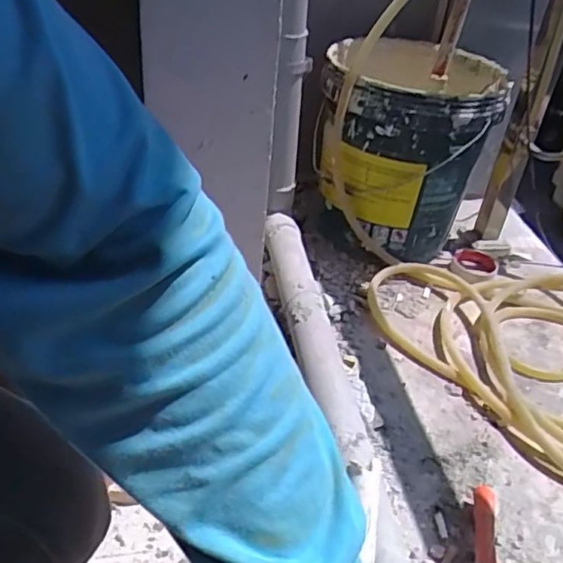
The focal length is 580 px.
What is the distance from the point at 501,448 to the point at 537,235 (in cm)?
59.1

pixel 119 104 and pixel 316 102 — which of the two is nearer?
pixel 119 104

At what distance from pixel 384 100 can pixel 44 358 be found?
0.73m

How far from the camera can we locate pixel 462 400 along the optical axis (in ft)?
2.72

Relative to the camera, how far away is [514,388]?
837 mm

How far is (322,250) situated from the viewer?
108.8 centimetres

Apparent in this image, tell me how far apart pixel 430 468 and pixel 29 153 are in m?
0.66

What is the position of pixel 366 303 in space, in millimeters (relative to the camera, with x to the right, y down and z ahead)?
(142, 37, 968)

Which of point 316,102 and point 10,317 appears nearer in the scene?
point 10,317

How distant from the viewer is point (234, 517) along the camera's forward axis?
0.26m

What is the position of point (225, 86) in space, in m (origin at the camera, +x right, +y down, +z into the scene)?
(-0.061, -0.212, 0.633)

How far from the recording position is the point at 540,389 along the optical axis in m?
0.86

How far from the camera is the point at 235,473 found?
261mm

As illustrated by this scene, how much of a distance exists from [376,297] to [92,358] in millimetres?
763

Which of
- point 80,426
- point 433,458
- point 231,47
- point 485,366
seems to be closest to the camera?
point 80,426

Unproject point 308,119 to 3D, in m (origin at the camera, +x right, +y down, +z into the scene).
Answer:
(0.048, -0.290, 1.044)

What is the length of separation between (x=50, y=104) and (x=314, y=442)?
18.7cm

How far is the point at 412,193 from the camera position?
94.6 centimetres

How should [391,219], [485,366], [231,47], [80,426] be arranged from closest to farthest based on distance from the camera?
1. [80,426]
2. [231,47]
3. [485,366]
4. [391,219]

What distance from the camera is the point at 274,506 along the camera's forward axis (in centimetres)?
26.3

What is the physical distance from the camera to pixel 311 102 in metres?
1.02

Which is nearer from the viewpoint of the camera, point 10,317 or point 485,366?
point 10,317

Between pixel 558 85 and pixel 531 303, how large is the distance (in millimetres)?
387
